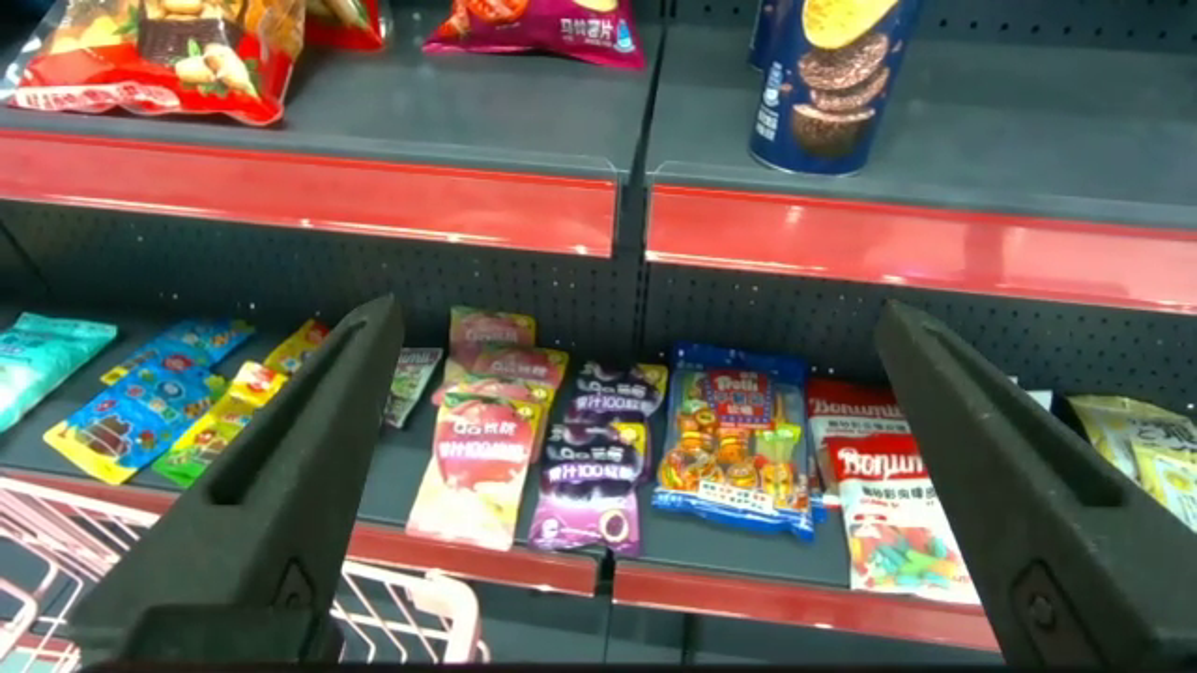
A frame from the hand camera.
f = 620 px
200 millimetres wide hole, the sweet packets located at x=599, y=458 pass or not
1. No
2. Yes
2.
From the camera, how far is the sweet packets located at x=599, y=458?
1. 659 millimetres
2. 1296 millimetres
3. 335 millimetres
1.
